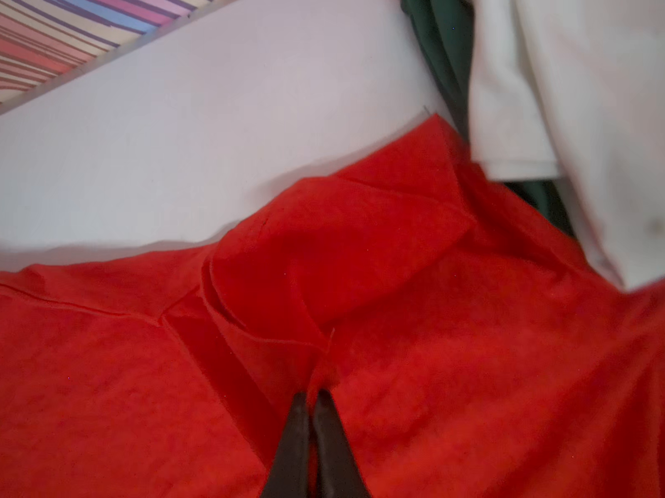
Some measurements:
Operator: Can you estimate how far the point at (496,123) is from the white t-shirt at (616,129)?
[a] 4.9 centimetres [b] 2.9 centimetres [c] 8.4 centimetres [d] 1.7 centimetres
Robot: [a]
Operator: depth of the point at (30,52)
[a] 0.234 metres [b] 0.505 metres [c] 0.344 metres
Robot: [a]
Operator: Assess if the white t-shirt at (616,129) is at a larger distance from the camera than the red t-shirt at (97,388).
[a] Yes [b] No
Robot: [b]
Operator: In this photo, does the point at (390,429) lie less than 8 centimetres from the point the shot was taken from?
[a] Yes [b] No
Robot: [b]
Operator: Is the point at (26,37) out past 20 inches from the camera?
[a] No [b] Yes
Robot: [a]
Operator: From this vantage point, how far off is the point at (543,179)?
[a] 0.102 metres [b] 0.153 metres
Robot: [b]
